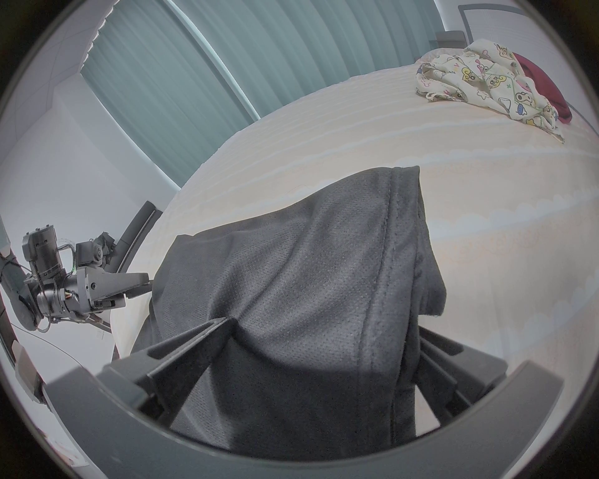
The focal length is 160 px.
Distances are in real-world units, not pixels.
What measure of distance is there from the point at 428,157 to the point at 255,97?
1569mm

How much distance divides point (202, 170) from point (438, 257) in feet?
3.113

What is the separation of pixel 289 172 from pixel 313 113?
32.7 cm

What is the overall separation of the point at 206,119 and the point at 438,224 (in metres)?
1.912

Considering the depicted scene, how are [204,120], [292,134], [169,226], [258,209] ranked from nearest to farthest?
[258,209] → [292,134] → [169,226] → [204,120]

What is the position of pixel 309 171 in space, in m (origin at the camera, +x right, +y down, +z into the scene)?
(0.014, -0.087, 0.197)

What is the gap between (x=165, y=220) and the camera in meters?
0.526

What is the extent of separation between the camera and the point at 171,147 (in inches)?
56.91

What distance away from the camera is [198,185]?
1.716 feet

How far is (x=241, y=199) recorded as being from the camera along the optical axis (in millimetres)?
246

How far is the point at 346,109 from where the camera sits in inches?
11.73

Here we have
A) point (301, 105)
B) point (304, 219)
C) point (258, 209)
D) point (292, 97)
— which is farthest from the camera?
point (292, 97)

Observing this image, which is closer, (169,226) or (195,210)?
(195,210)

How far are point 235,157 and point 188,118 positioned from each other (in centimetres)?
150.6

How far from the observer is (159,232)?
456 mm

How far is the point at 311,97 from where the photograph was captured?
0.667 meters

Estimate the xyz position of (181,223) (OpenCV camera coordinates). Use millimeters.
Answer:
(-299, -42, 354)

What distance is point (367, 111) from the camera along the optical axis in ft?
0.798

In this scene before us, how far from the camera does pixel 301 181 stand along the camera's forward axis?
7.50 inches

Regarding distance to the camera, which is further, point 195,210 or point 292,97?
point 292,97

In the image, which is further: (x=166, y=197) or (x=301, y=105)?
(x=166, y=197)

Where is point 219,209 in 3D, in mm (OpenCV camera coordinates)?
(-141, -55, 269)

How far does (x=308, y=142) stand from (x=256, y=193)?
138 mm
